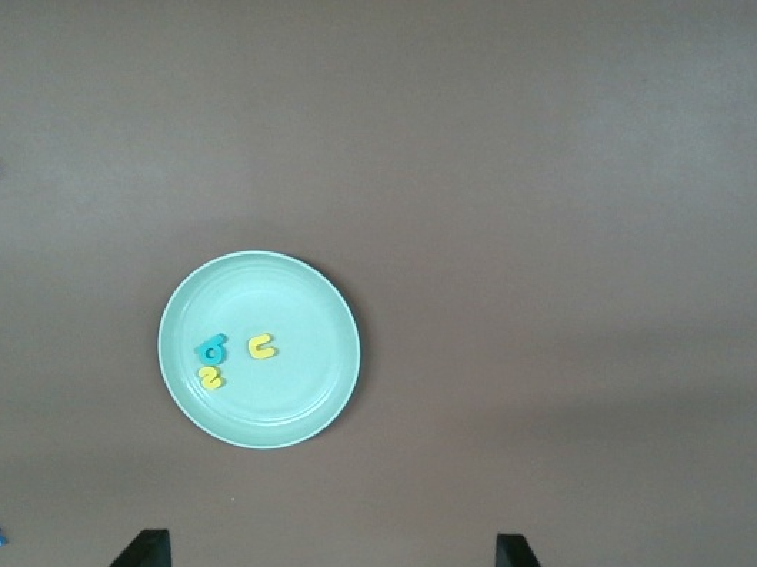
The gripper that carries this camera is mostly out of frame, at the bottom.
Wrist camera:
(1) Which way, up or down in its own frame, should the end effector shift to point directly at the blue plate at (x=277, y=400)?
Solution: Down
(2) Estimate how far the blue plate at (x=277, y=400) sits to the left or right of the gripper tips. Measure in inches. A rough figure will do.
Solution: 3 inches left
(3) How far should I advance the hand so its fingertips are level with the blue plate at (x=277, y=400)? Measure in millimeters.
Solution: About 406 millimeters
